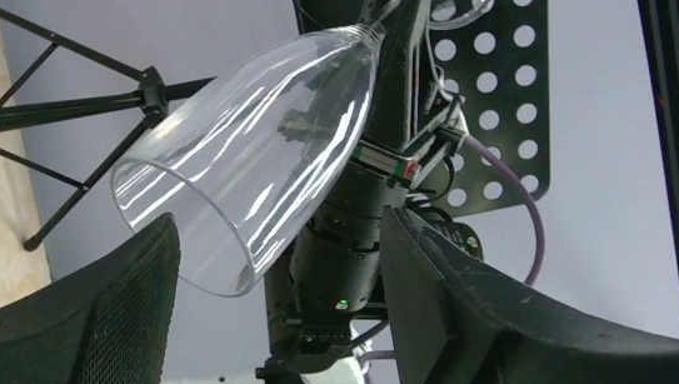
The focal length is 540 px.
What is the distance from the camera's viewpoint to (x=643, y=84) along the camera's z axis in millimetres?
817

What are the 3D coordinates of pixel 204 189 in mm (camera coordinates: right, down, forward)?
(-38, -1, 148)

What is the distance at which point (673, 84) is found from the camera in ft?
8.336

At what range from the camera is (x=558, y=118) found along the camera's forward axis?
82.1cm

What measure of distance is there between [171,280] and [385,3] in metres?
0.168

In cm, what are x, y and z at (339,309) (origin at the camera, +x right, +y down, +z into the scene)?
(-0.1, 7.3, 34.8)

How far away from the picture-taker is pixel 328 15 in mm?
537

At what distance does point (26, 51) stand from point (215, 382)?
1.919 ft

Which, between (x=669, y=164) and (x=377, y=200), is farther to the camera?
(x=669, y=164)

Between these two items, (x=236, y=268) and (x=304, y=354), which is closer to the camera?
(x=236, y=268)

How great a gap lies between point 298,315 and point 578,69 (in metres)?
0.637

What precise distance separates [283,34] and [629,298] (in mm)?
660

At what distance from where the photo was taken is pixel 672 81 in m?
2.551

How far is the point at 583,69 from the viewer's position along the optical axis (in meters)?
0.811

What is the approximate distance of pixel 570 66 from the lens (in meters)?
0.809

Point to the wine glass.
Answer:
[261, 150]

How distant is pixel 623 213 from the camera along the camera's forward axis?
2.779 ft

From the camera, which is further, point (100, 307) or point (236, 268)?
point (236, 268)
